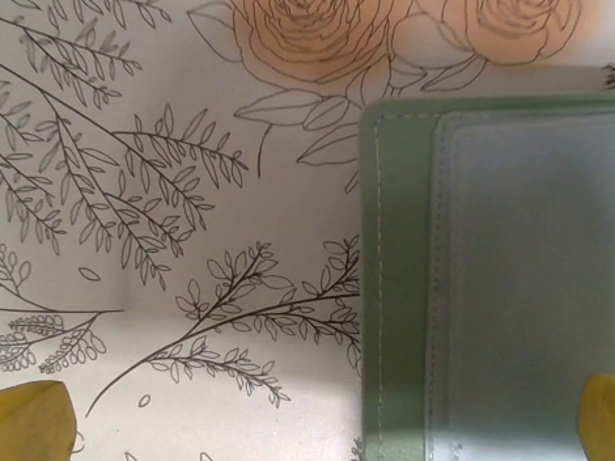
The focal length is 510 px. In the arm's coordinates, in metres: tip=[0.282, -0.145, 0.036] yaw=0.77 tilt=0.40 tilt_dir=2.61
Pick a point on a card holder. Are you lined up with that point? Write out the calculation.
Card holder: pixel (395, 294)
Spot straight below the gripper: (334, 357)
Error right in the image ≈ 0.014 m
Error up in the image ≈ 0.016 m
Image right, in the arm's axes = (cos(yaw), sin(yaw)) = (cos(0.77), sin(0.77)) = (0.718, 0.696)
Image up, in the arm's axes = (-sin(yaw), cos(yaw)) = (-0.696, 0.718)
Move = error right × image right + error up × image up = 0.014 × (0.718, 0.696) + 0.016 × (-0.696, 0.718) = (-0.001, 0.021) m
New position = tip + move = (0.282, -0.145) + (-0.001, 0.021) = (0.281, -0.124) m
Distance to move = √((-0.001)² + 0.021²) = 0.021 m
Lined up (within 0.02 m)? 0.021 ≥ 0.02, so no
